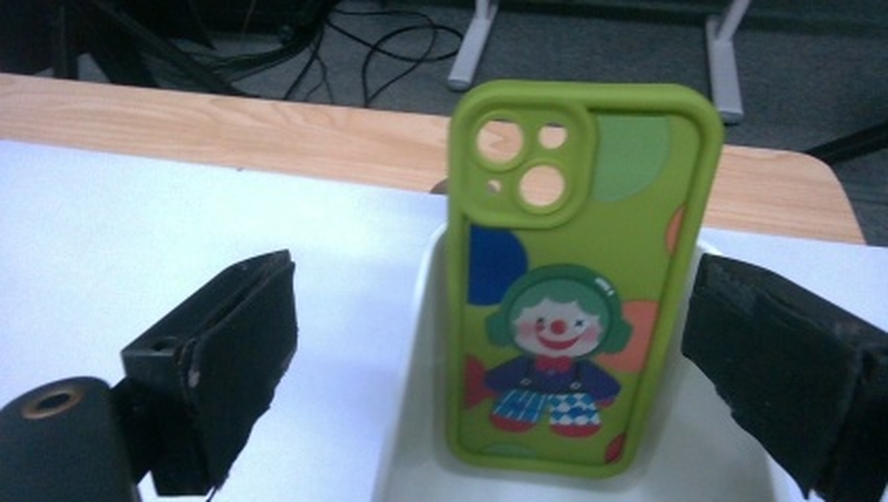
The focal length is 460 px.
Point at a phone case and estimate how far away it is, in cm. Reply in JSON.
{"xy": [572, 249], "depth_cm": 14.4}
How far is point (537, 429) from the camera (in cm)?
17.8
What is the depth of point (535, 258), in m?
0.15
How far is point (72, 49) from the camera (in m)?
1.18
